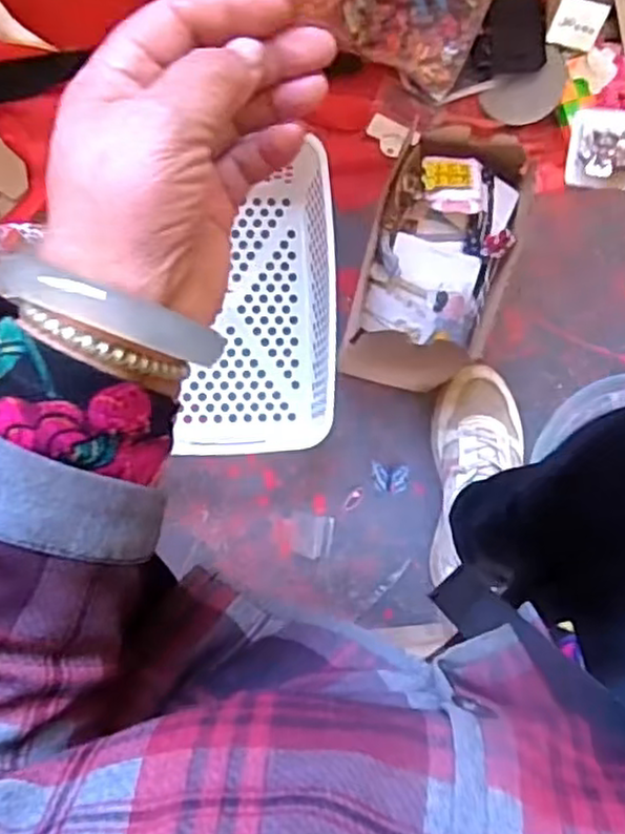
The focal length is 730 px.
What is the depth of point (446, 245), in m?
0.633
